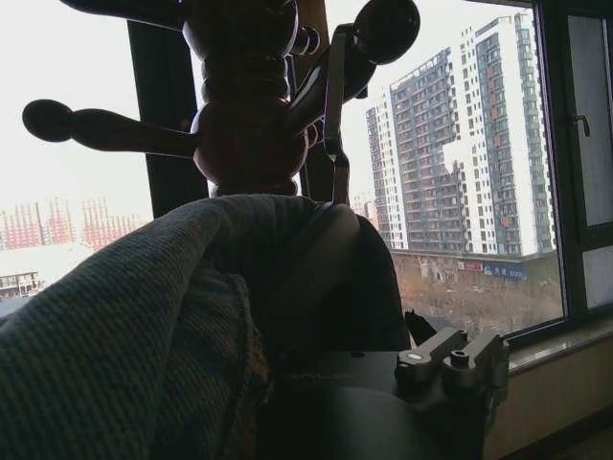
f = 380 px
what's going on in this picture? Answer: a denim garment hangs on a dark wooden stand with rounded pegs in front of big windows, with tall apartment buildings outside and part of a gripper in the foreground.
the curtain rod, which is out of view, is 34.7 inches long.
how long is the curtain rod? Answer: the curtain rod is 34.7 inches long.
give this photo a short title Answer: denim on a coat rack by the window
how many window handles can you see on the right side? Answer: there's one window handle on the right.
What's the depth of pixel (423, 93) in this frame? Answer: Approx. 1.59 m
